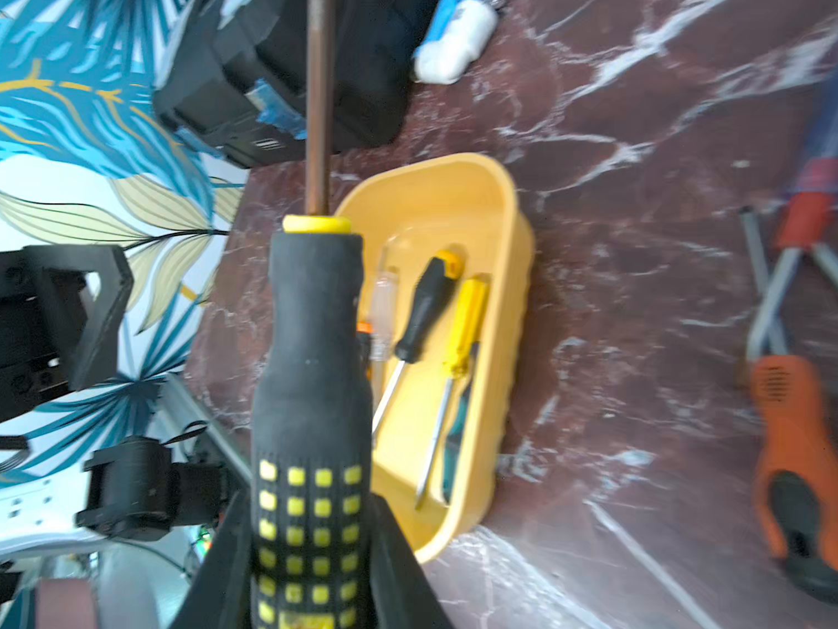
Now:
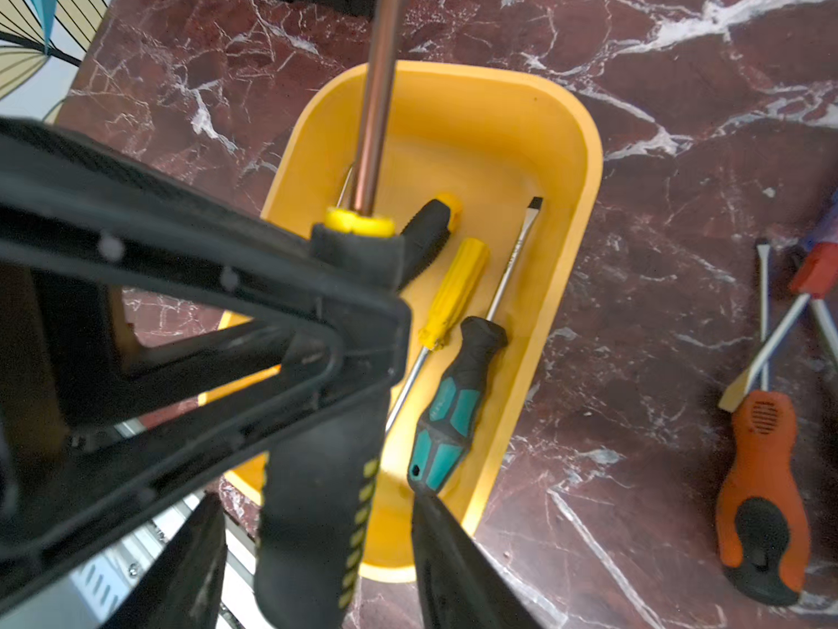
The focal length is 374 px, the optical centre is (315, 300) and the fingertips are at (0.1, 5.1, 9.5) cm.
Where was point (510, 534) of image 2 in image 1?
[556, 552]
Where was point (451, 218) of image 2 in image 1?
[448, 267]
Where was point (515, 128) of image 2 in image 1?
[480, 188]
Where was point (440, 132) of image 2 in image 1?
[434, 208]
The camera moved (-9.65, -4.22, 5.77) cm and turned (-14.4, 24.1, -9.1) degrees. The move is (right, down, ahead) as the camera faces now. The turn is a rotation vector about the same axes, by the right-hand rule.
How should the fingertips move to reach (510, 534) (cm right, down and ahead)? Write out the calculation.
Same point in image 1: (556, 552)
Lens distortion: small
Corrected for the turn = (556, 552) rotated by (14.4, -24.1, 9.1) degrees = (333, 426)
Shift in x = 333 − 510 = -177 px
Pixels from centre = 333 − 315 = 18 px
Depth = (focal length × move right − pixels from centre × move ahead) / shift = (374 × (-9.65) − 18 × 5.77) / (-177) = (-3609.1 − 103.86) / (-177) = -3712.96 / (-177) = 21.0 cm
Right of the camera ≈ 11.0 cm
Down from the camera ≈ 12.3 cm
From the fingertips = (right, down, depth) − fingertips = (11.0, 12.3, 21.0) − (0.1, 5.1, 9.5) = (10.9, 7.2, 11.5) cm
If I closed now, would that point be between the fingertips? no
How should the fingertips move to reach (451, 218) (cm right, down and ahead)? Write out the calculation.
Same point in image 1: (448, 267)
Lens distortion: small
Corrected for the turn = (448, 267) rotated by (14.4, -24.1, 9.1) degrees = (299, 181)
Shift in x = 299 − 451 = -152 px
Pixels from centre = 299 − 315 = -16 px
Depth = (focal length × move right − pixels from centre × move ahead) / shift = (374 × (-9.65) − (-16) × 5.77) / (-152) = (-3609.1 − (-92.32)) / (-152) = -3516.78 / (-152) = 23.1 cm
Right of the camera ≈ 8.4 cm
Down from the camera ≈ -4.8 cm
From the fingertips = (right, down, depth) − fingertips = (8.4, -4.8, 23.1) − (0.1, 5.1, 9.5) = (8.3, -9.9, 13.6) cm
If I closed now, would that point be between the fingertips? no
